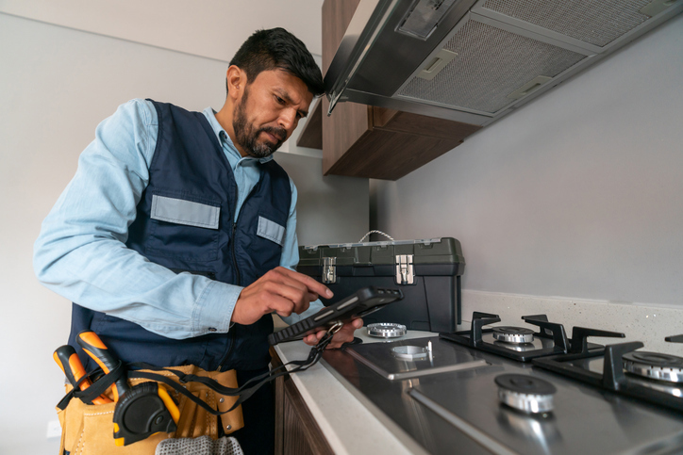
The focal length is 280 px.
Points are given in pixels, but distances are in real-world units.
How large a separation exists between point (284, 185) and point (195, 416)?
0.72 meters

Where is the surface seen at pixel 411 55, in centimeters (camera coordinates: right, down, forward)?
(15, -37, 61)

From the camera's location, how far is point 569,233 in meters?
0.71

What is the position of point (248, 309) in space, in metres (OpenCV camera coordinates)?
(-0.18, 0.16, 0.54)

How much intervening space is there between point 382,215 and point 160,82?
162 centimetres

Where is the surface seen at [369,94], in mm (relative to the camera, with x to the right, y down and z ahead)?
(75, -358, 767)

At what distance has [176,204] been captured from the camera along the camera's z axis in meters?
0.71

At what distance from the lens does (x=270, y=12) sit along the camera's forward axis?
2.06 meters

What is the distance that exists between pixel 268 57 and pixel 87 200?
617 mm

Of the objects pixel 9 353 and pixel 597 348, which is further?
pixel 9 353

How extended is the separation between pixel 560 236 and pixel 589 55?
1.36 ft

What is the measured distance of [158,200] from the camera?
69 cm

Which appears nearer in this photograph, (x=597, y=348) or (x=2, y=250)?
(x=597, y=348)

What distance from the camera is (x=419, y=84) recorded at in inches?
28.2

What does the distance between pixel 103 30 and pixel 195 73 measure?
0.51 m

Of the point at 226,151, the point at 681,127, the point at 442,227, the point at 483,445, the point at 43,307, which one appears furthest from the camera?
the point at 43,307

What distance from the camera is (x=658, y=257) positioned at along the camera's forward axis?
0.55 m

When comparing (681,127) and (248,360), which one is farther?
(248,360)

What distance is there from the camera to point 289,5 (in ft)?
6.84

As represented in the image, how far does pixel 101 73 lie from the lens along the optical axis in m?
1.65

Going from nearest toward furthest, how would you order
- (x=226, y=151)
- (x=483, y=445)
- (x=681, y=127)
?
(x=483, y=445) → (x=681, y=127) → (x=226, y=151)

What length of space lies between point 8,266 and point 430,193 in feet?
6.80

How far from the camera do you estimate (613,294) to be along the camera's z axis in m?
0.62
